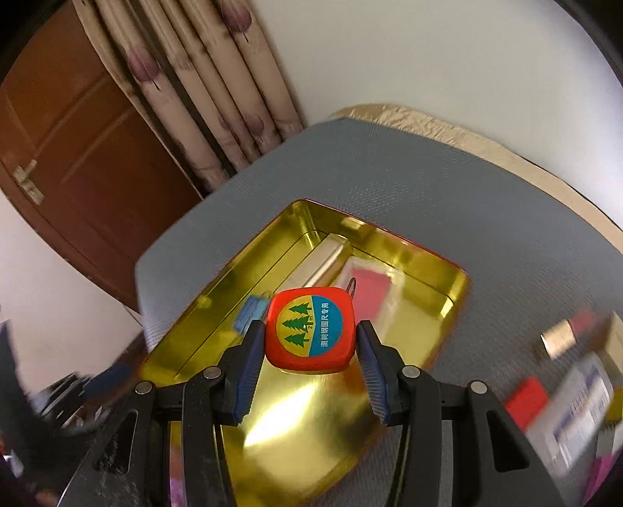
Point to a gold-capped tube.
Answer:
(561, 339)

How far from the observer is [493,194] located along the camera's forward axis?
7.93 inches

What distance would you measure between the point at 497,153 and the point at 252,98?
2.066 feet

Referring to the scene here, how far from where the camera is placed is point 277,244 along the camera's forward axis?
228mm

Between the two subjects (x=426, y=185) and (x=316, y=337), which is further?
(x=426, y=185)

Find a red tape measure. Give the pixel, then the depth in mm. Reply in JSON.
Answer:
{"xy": [310, 330], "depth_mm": 111}

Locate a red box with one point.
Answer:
(526, 402)

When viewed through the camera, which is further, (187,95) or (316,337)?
(187,95)

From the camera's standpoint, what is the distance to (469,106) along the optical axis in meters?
0.253

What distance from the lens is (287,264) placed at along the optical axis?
23.5cm

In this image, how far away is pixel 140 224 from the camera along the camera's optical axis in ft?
2.210

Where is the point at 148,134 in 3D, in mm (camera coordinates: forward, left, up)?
(511, 484, 395)

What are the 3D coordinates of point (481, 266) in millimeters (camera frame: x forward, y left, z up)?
(174, -153, 0)

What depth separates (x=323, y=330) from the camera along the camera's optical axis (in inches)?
4.33

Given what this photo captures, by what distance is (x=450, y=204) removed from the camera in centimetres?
21.5

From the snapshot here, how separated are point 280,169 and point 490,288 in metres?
0.316

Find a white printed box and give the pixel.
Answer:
[576, 406]

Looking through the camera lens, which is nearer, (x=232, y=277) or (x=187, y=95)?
(x=232, y=277)

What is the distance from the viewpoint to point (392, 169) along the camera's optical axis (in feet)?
0.876

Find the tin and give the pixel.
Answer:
[312,421]

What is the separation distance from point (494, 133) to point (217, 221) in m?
0.452

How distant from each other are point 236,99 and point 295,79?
0.593 ft
